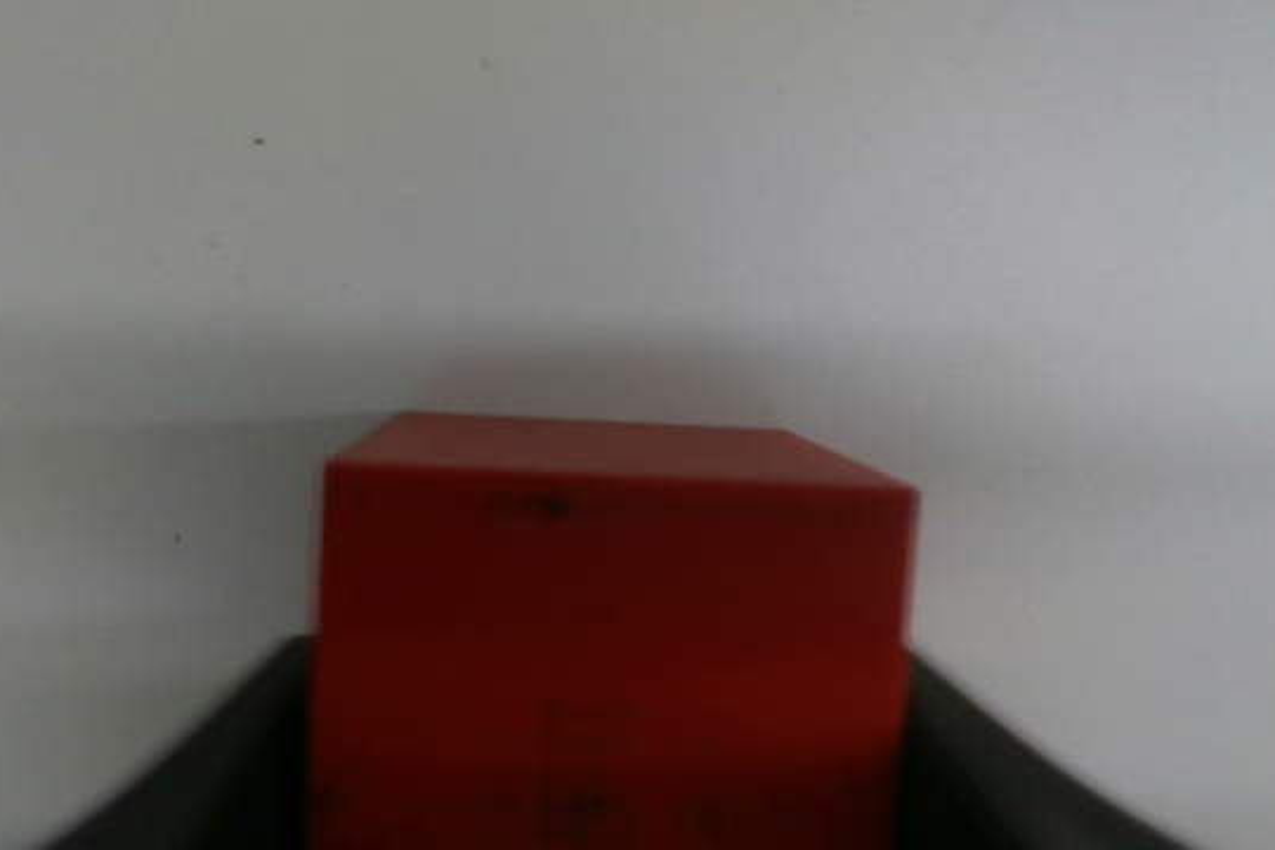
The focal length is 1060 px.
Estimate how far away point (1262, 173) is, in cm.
14.1
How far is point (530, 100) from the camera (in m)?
0.137
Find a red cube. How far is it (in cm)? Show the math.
Pixel: (607, 636)
Edge pixels: (320, 629), (905, 655)
Apparent size = √((905 - 320)² + (655 - 629)²) = 586 px
Real size ≈ 5.3 cm
Depth = focal length · real size / apparent size = 1060 · 5.3 / 586 = 9.6 cm
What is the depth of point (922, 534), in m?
0.143
